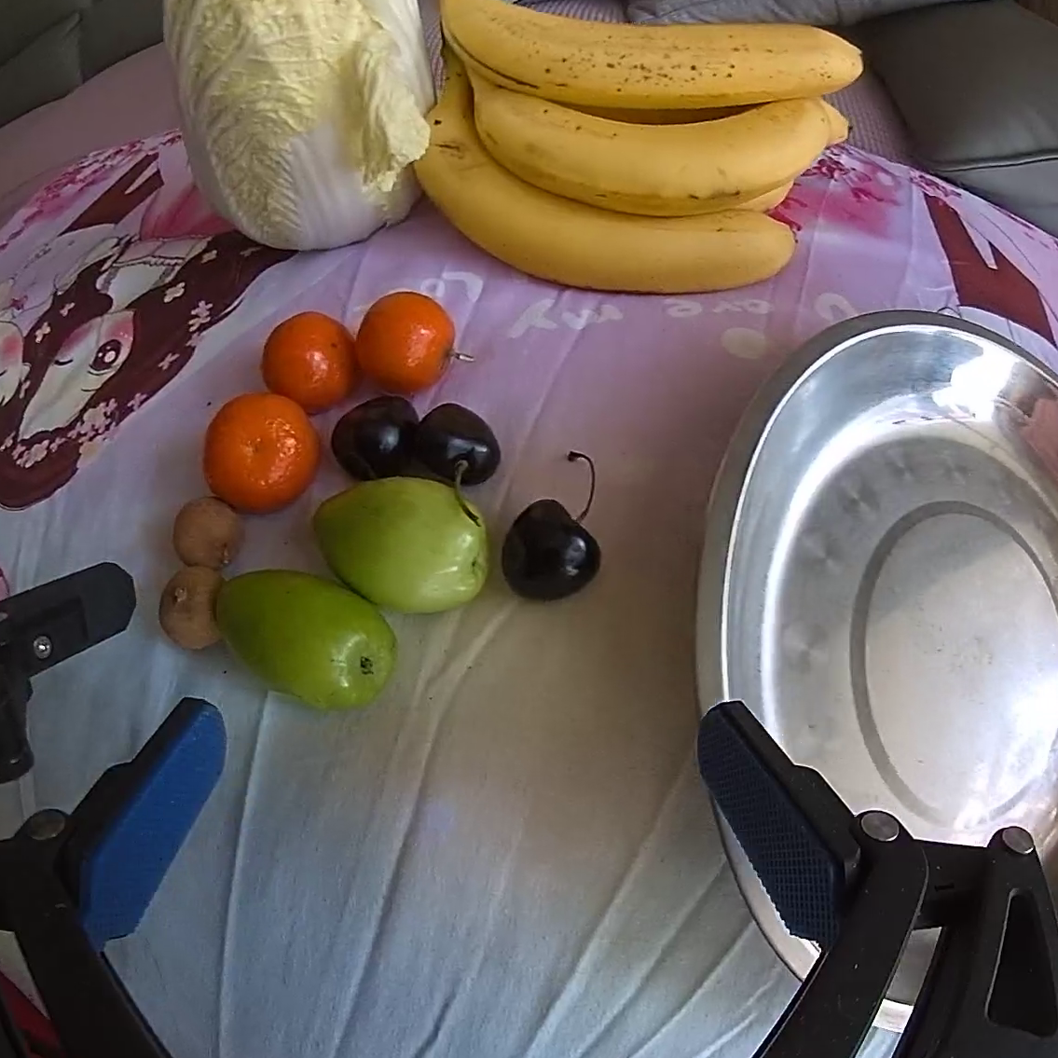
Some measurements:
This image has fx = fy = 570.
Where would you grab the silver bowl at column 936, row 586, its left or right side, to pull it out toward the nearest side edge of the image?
right

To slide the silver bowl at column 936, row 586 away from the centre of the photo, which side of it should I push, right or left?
left

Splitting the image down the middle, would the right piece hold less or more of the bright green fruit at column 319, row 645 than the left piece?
less

